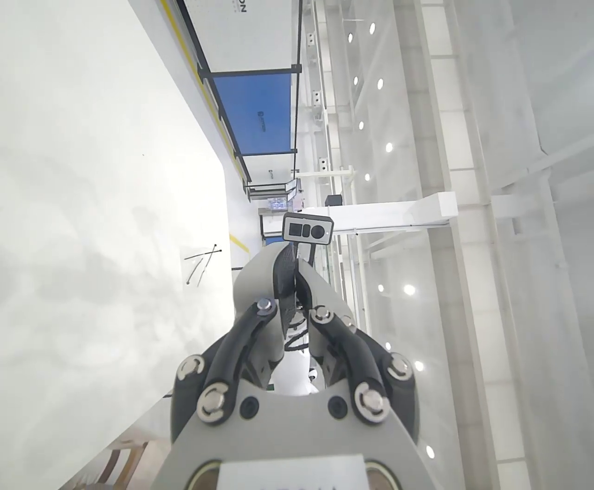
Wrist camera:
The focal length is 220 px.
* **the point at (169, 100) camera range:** 391 mm
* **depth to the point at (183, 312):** 410 mm
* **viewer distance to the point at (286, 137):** 2971 mm
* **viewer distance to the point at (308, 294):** 105 mm
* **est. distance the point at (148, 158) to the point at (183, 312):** 275 mm
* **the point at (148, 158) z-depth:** 323 mm
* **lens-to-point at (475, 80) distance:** 2421 mm
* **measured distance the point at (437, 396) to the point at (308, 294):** 4298 mm
